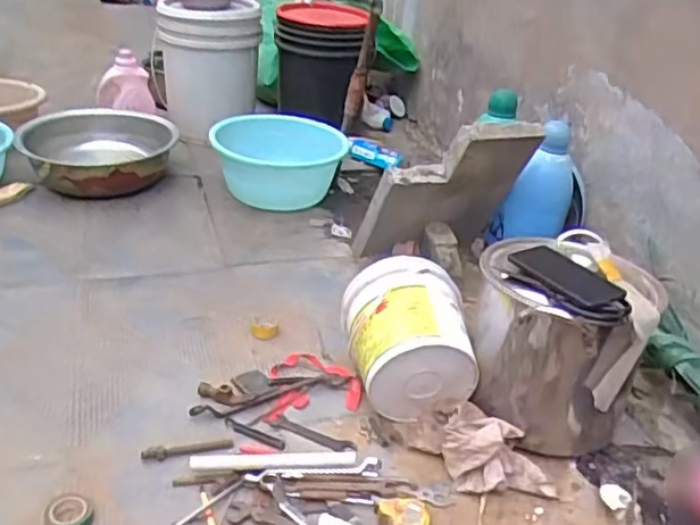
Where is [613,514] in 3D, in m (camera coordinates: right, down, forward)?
(0.372, 0.356, 0.949)

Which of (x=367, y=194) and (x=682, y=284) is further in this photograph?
(x=367, y=194)

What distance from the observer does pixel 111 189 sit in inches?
59.55

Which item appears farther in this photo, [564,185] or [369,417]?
[564,185]

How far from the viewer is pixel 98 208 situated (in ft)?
4.874

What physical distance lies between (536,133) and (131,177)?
0.884 m

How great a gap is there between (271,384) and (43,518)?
15.60 inches

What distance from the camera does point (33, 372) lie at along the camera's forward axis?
105.4 cm

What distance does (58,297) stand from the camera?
1217mm

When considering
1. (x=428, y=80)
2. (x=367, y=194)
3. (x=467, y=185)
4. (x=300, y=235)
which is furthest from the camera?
(x=428, y=80)

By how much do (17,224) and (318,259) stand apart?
628 mm

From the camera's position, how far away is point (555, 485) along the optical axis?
98.6 cm

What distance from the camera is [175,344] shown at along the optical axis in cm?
117.2

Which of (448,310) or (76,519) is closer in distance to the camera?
(76,519)

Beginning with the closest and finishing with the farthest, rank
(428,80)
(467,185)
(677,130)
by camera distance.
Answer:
(677,130) → (467,185) → (428,80)

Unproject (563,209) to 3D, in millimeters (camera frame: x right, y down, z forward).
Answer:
(458, -113, 1441)

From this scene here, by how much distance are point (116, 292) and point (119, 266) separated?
0.087 metres

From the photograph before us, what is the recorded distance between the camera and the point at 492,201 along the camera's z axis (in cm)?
142.6

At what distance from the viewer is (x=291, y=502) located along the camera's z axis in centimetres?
89.9

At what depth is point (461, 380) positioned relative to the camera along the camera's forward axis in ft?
3.408

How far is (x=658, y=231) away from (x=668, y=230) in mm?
24

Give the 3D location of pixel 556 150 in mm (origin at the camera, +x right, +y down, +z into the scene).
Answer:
(425, -231, 1384)

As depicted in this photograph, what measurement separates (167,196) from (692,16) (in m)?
1.109
